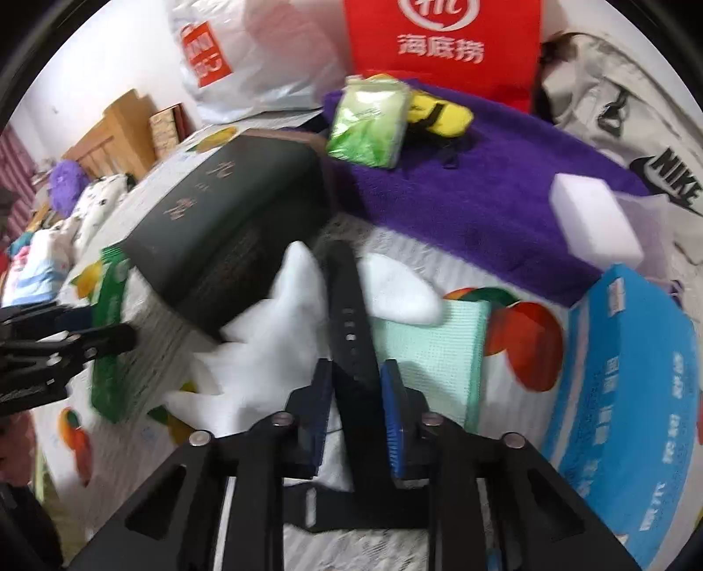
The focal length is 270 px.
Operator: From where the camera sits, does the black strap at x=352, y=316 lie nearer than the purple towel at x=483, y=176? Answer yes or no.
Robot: Yes.
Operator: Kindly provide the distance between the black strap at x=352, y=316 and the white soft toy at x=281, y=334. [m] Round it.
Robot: 0.03 metres.
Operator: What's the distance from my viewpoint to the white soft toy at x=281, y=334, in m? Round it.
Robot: 0.12 metres.
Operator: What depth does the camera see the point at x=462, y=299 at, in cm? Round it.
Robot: 14 centimetres.
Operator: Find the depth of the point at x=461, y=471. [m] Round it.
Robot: 0.05 metres.
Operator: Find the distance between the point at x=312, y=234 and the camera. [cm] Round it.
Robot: 17 centimetres.
